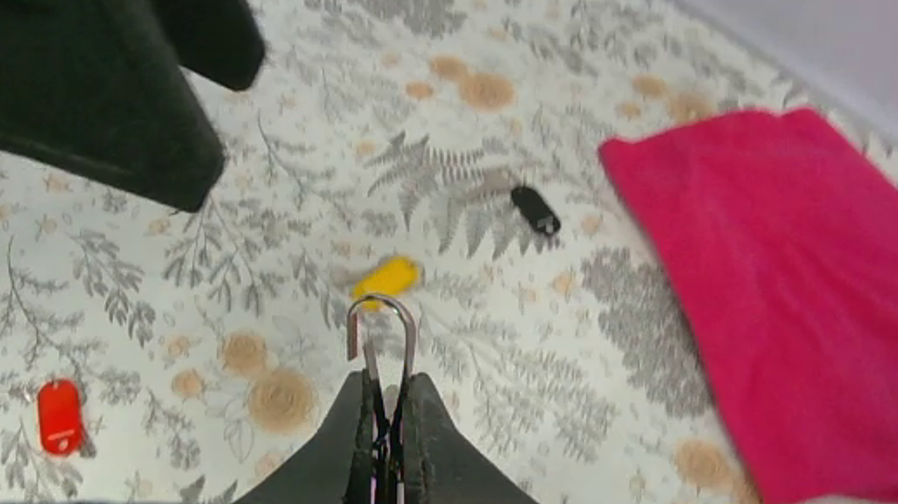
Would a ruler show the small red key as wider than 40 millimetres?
no
